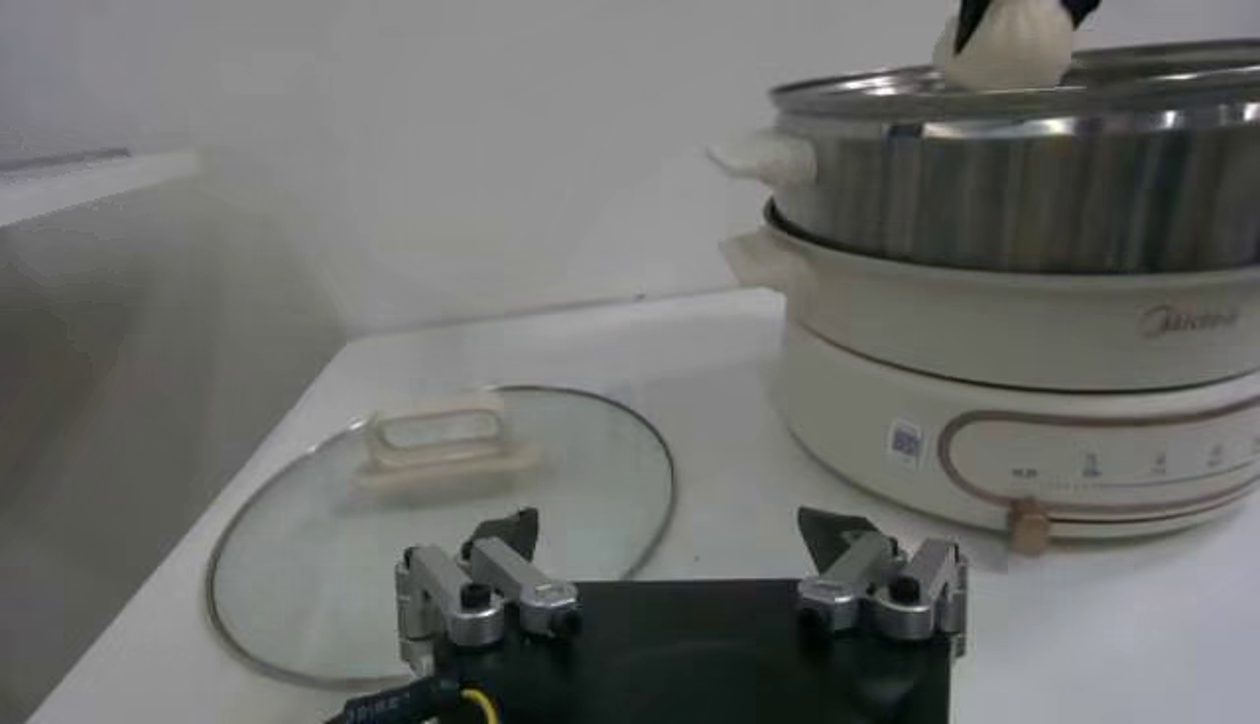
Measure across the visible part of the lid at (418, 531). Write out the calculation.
True size ~ 28.4 cm
Endpoints: (213, 624), (651, 427)
Size in the image = sqrt((651 - 213)**2 + (624 - 427)**2) = 480 px
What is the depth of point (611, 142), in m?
0.654
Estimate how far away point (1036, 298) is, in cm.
27.0
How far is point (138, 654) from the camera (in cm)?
32.5
